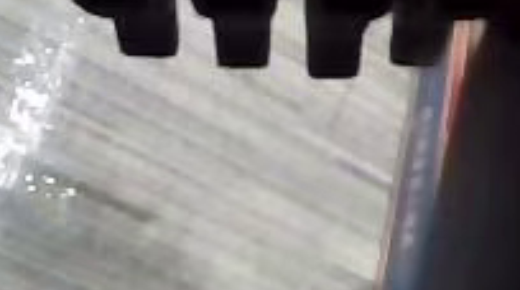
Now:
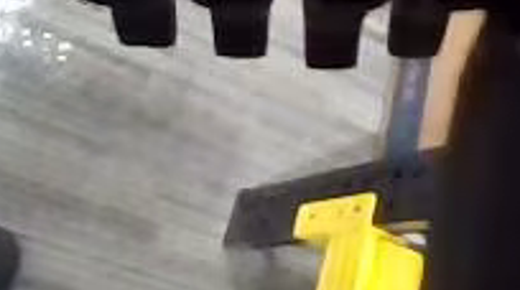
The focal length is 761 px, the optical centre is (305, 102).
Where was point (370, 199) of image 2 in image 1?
out of view
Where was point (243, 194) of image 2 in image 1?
out of view
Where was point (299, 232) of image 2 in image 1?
out of view
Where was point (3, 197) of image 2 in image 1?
out of view
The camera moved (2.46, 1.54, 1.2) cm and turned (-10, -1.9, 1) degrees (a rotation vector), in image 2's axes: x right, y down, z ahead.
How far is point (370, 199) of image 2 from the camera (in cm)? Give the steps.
In image 1: out of view, so can't triangulate
Depth ≈ 51.8 cm
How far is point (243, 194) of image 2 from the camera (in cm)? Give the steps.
In image 1: out of view, so can't triangulate
Depth ≈ 66.9 cm
